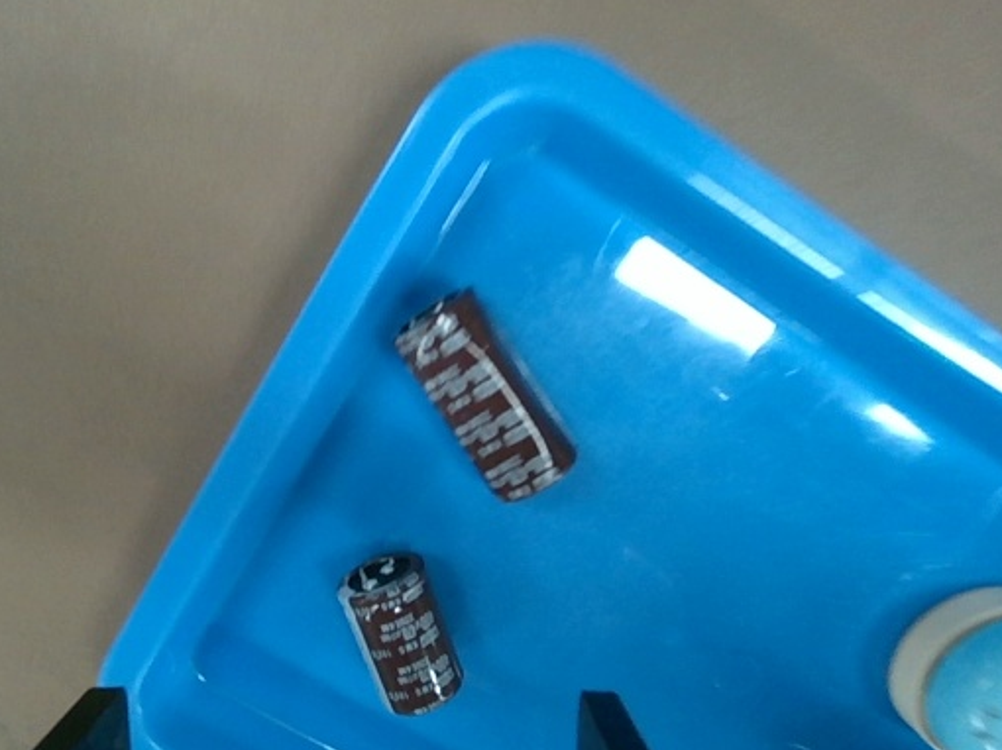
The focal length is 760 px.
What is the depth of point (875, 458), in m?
0.246
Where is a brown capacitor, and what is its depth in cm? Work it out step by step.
Position in the image: (476, 385)
Opposite edges: (428, 311), (542, 487)
Apparent size = sqrt((542 - 428)^2 + (487 - 311)^2) = 210 px
Physical size ≈ 6.1 cm
Depth = focal length * physical size / apparent size = 760 * 6.1 / 210 = 22.1 cm
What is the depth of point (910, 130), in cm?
22.1
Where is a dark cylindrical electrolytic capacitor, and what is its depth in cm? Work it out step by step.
Position in the image: (388, 597)
Opposite edges: (373, 558), (428, 710)
Apparent size = sqrt((428 - 373)^2 + (710 - 558)^2) = 162 px
Physical size ≈ 5.2 cm
Depth = focal length * physical size / apparent size = 760 * 5.2 / 162 = 24.4 cm
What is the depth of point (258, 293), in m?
0.241
